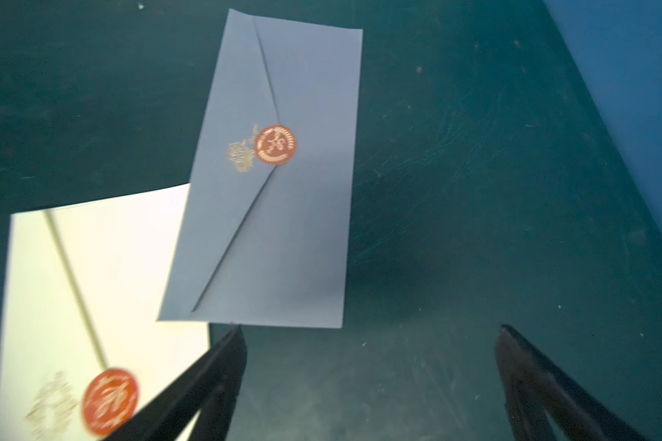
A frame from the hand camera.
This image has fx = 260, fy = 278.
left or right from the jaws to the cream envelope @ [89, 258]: left
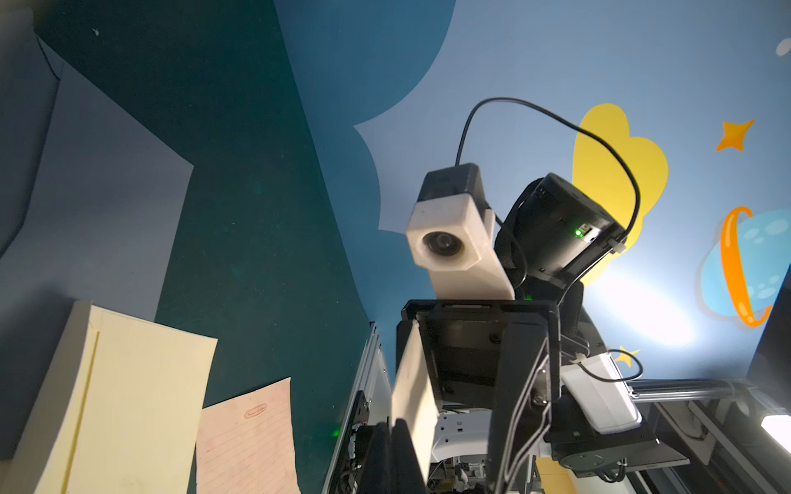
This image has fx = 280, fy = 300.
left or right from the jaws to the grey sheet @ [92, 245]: left
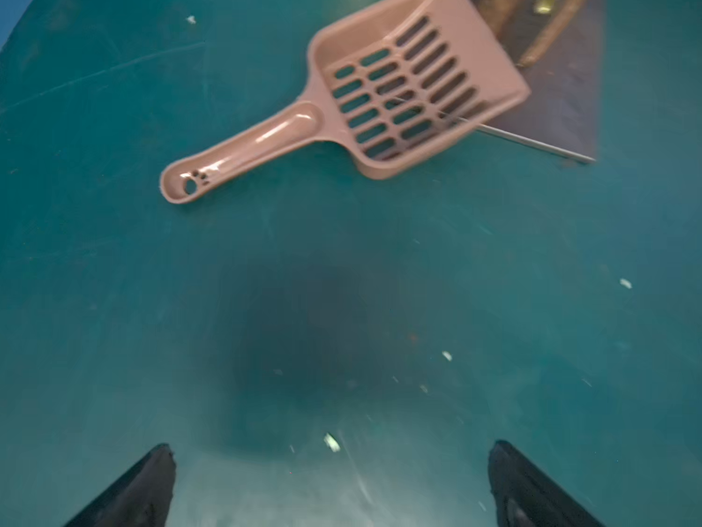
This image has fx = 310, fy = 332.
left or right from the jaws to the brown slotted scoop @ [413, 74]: right
